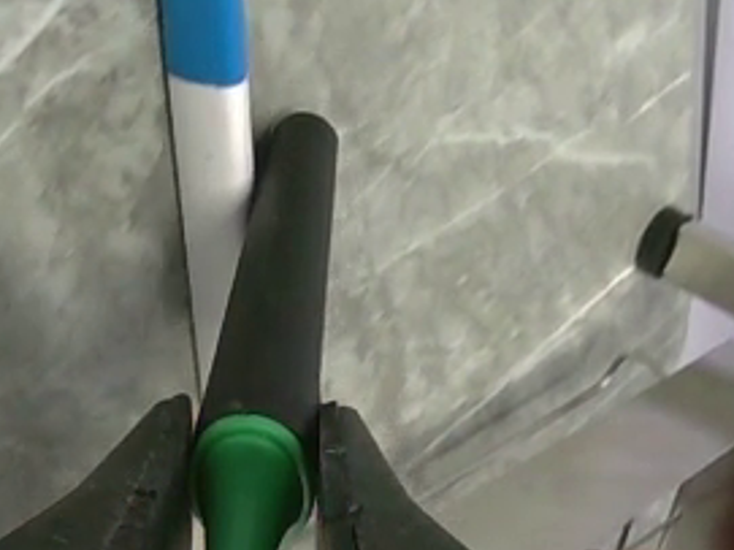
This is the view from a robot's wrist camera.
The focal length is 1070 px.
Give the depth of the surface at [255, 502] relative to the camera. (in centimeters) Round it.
About 11 centimeters.
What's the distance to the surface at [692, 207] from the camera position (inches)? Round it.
About 15 inches.
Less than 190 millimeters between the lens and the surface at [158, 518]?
Yes.
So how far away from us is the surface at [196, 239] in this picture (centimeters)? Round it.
About 18 centimeters.
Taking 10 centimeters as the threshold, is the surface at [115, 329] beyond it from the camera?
Yes.
